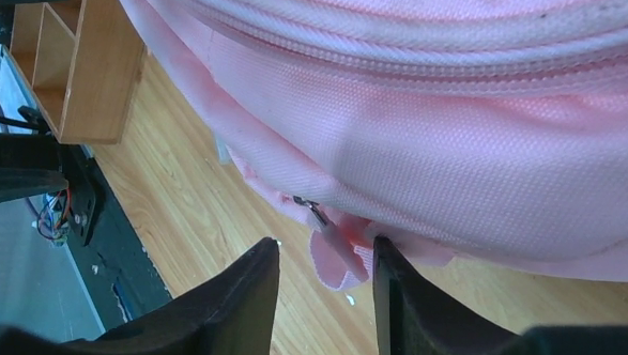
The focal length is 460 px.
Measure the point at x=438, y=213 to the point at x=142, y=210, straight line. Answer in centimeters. Estimated: 35.4 centimeters.
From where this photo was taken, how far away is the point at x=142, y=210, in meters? The point at x=142, y=210 sits about 0.397 meters away.
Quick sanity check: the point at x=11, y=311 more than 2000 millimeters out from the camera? No
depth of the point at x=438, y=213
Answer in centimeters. The point at x=438, y=213 sits about 8.7 centimeters away.
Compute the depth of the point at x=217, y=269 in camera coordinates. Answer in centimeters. It's 31.9 centimeters away.
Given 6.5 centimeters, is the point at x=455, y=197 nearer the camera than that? No
